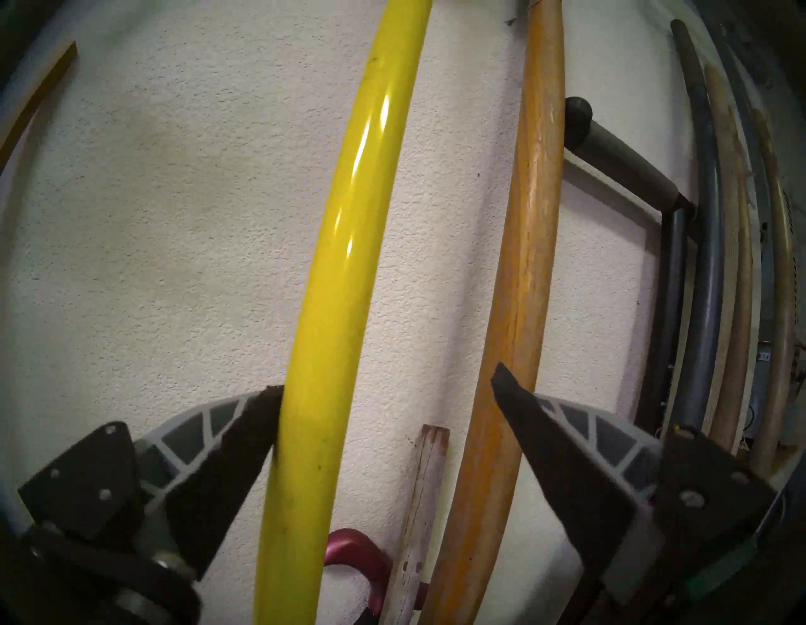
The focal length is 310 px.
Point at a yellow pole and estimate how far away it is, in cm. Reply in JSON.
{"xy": [350, 217], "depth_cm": 9.8}
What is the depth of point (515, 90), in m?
0.269
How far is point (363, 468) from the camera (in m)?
0.226
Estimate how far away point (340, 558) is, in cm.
19.8
